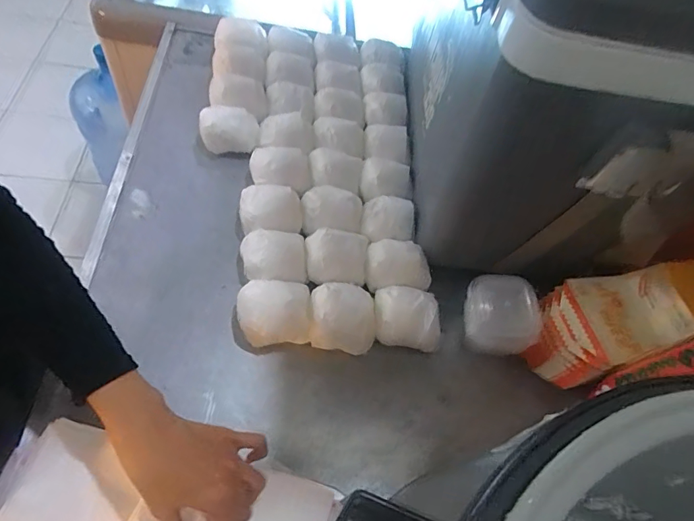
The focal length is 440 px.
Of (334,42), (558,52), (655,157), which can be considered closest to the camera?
(558,52)

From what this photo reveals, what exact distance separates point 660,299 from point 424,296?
300mm

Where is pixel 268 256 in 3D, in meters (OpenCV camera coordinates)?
(-0.095, -0.004, 0.544)

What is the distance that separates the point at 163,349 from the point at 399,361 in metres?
0.280

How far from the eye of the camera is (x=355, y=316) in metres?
0.518

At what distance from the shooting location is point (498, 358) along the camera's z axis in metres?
0.555

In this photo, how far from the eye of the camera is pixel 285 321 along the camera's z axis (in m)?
0.507

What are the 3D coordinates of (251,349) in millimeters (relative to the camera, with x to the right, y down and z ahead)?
(-112, 104, 525)

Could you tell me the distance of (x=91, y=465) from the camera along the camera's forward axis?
0.416 m

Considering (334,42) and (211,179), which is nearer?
(211,179)

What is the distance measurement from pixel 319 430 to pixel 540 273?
0.354 m

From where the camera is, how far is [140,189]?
616 mm

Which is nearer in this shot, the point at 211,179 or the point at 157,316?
the point at 157,316

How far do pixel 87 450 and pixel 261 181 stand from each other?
0.370m

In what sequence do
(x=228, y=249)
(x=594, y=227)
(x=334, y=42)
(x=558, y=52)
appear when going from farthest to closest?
(x=334, y=42) → (x=228, y=249) → (x=594, y=227) → (x=558, y=52)

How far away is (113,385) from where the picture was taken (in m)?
0.361

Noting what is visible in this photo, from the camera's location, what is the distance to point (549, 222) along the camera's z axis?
493 millimetres

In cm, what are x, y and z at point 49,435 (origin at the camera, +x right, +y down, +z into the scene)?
(-27.0, 15.9, 41.4)

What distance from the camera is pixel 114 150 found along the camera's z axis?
1.430 meters

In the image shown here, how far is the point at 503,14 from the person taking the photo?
1.169 ft

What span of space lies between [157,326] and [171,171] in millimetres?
236

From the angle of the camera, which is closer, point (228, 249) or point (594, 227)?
point (594, 227)

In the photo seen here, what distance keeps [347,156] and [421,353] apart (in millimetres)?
309
